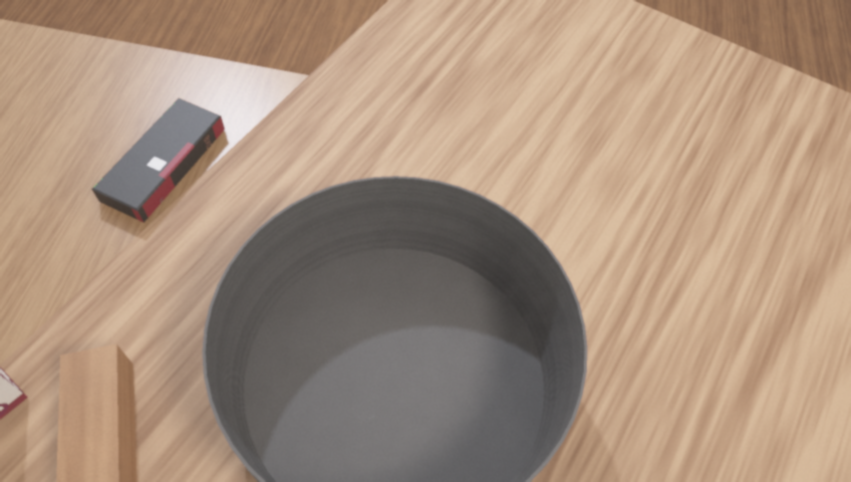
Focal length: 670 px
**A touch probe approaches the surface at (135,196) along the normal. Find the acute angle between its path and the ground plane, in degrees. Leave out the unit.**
90

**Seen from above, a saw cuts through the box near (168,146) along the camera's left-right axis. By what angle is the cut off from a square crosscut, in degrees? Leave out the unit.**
21

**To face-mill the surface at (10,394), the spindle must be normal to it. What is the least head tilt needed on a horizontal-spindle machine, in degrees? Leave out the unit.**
0

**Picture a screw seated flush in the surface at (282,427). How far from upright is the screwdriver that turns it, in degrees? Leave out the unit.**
0

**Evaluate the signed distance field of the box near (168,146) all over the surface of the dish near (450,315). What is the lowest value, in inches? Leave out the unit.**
3.2

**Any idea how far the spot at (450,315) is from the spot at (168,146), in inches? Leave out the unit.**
6.8

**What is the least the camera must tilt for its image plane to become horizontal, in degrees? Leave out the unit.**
32

